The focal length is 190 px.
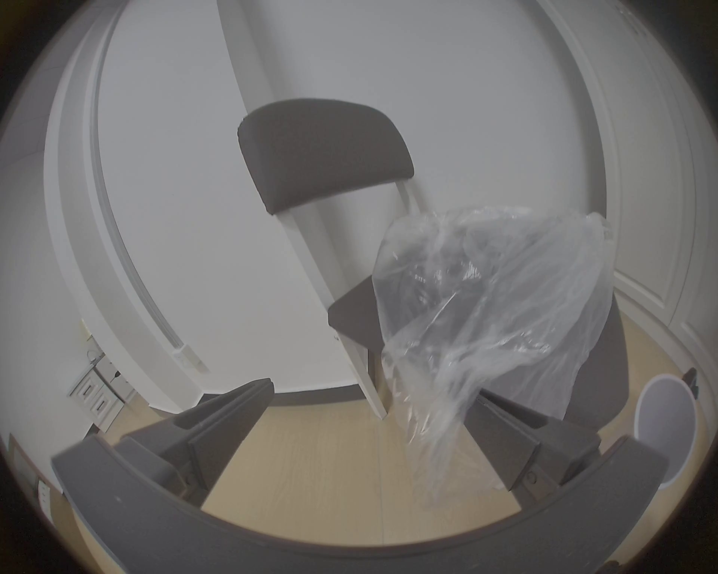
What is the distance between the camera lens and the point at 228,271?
1.350ft

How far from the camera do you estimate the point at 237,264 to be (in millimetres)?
404

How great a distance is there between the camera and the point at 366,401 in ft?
1.920

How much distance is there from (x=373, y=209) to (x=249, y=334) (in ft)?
1.770

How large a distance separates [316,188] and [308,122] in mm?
129

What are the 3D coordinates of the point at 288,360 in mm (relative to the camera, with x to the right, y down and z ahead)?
(-208, 218, 533)

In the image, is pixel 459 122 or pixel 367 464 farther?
pixel 459 122

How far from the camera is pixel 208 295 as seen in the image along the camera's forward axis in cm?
44.5

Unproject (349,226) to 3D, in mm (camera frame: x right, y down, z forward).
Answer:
(-31, -203, 625)

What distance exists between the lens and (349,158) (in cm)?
31.2

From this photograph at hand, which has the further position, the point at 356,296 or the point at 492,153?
the point at 492,153

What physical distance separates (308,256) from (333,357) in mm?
324

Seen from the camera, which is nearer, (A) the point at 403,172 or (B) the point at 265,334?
(A) the point at 403,172

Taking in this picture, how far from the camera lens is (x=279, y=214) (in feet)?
0.891

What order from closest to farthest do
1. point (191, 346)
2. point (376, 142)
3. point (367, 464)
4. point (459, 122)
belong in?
1. point (376, 142)
2. point (367, 464)
3. point (459, 122)
4. point (191, 346)

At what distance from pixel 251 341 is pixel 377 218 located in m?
0.545

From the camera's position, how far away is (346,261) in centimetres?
67.4

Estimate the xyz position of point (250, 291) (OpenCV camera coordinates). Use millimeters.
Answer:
(-263, 10, 434)

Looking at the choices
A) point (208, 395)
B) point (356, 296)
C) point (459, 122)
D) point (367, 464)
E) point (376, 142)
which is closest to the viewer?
point (356, 296)

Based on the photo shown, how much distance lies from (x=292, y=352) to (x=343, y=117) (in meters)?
0.584

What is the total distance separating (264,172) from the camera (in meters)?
0.232

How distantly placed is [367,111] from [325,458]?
35.84 inches

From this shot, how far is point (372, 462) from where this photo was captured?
0.404m
